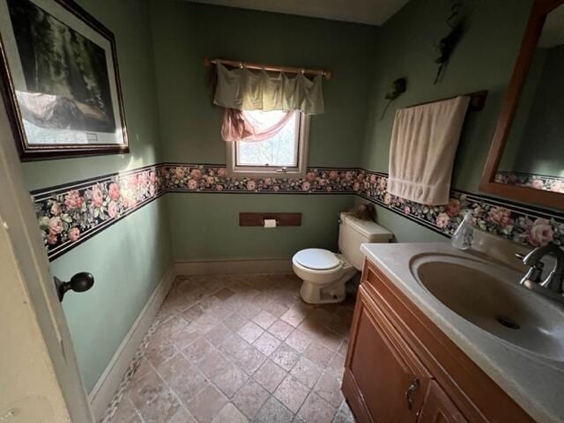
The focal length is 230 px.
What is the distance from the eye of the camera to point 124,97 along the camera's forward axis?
1.39 meters

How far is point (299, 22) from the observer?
1844 mm

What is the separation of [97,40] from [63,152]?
639mm

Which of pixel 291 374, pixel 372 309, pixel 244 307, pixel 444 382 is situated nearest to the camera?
pixel 444 382

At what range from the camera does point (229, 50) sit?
1834 millimetres

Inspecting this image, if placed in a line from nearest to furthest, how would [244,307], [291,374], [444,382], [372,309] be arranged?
1. [444,382]
2. [372,309]
3. [291,374]
4. [244,307]

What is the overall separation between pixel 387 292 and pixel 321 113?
5.19 ft

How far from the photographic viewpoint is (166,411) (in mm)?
1170

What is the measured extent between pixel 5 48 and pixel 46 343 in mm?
922

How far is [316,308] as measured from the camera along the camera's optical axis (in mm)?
1940

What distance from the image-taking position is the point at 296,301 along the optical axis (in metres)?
2.01

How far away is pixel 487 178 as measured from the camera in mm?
1044

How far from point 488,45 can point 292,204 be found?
1628mm

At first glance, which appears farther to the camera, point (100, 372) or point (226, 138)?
point (226, 138)

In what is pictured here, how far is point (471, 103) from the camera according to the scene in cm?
114

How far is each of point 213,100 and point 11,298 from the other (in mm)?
1831

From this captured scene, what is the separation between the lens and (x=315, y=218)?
7.64ft

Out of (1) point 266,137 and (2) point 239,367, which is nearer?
(2) point 239,367

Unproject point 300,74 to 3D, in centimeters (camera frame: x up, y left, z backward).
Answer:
(112, -15, -188)

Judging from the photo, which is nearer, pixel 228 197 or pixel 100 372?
pixel 100 372

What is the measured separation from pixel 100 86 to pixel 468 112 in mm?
1867

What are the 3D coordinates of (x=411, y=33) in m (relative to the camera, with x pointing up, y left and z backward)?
(1.21, -0.88, -1.56)

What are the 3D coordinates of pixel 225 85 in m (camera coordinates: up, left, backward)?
(0.99, 0.45, -1.81)
